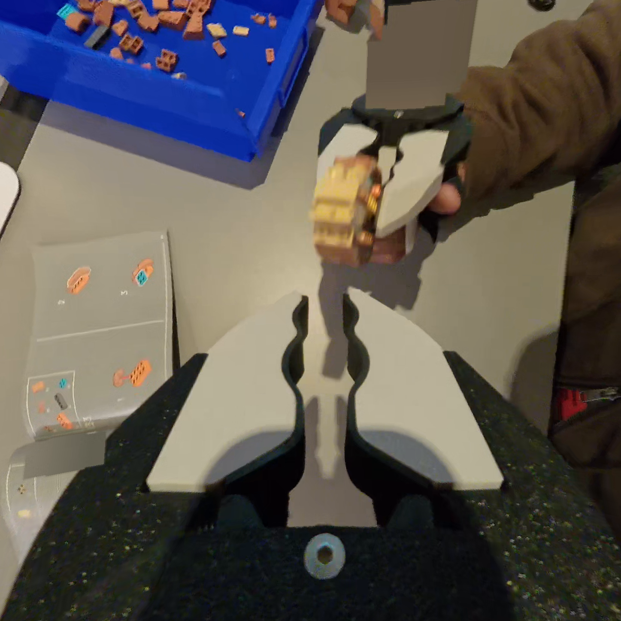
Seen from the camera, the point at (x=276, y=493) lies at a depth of 7.3 cm.
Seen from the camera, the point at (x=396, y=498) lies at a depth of 6.8 cm.
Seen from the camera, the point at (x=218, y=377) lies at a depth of 8.8 cm.
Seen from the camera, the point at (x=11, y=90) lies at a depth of 39.9 cm.
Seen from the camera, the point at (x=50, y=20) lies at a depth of 40.9 cm.
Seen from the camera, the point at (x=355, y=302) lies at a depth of 11.6 cm.
